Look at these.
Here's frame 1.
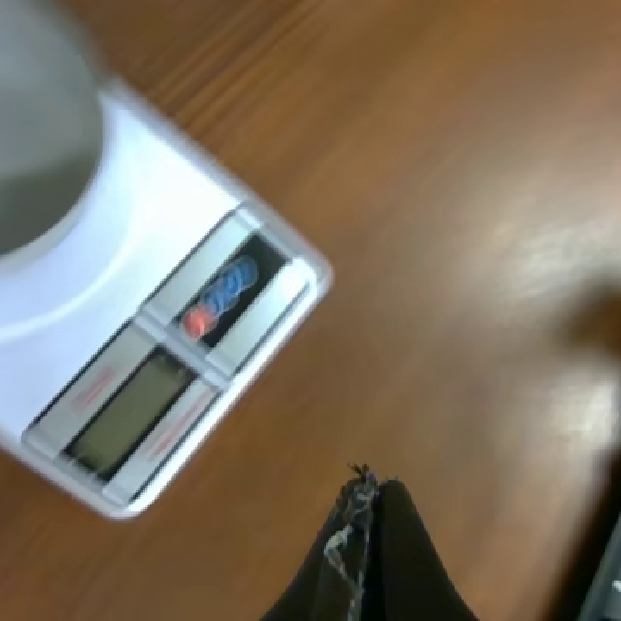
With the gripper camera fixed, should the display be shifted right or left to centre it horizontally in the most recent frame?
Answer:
right
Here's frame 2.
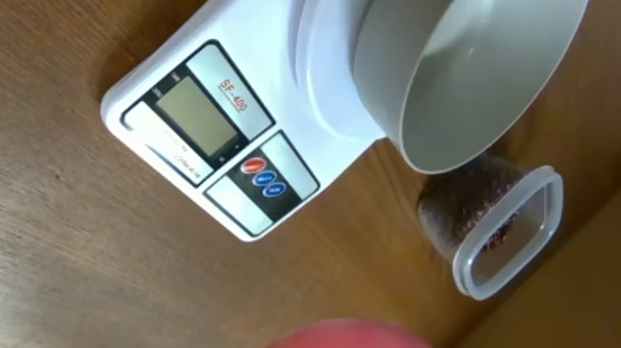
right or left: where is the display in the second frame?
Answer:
left
